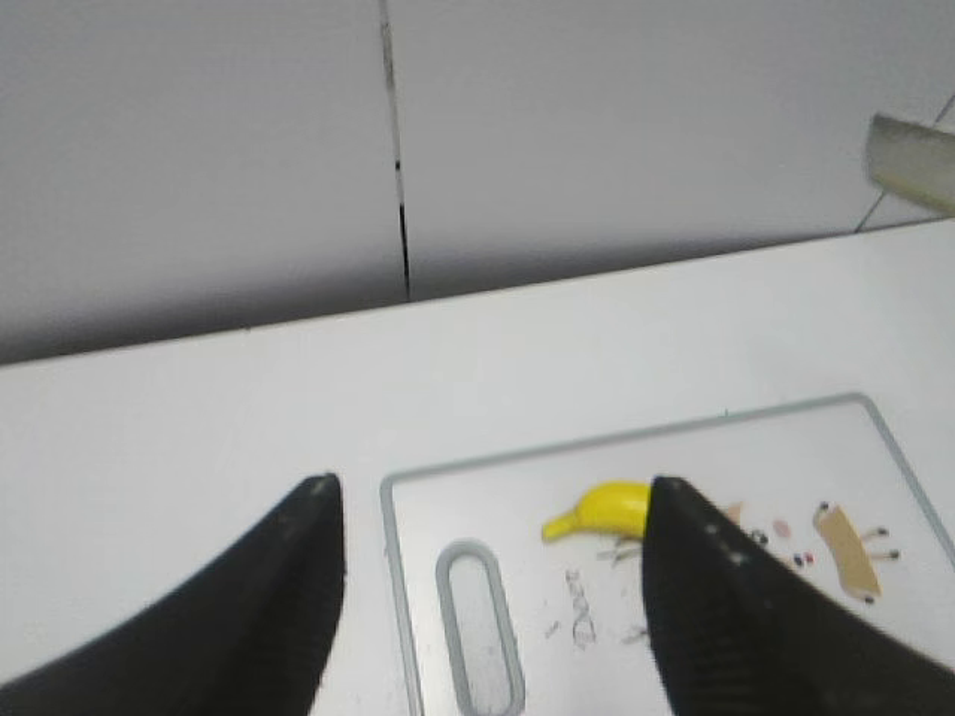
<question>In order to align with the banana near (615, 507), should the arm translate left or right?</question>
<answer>right</answer>
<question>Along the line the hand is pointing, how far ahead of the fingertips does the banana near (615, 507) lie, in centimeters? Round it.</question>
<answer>29</answer>
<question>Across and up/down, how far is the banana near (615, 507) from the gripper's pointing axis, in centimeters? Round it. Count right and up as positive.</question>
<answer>8, -19</answer>
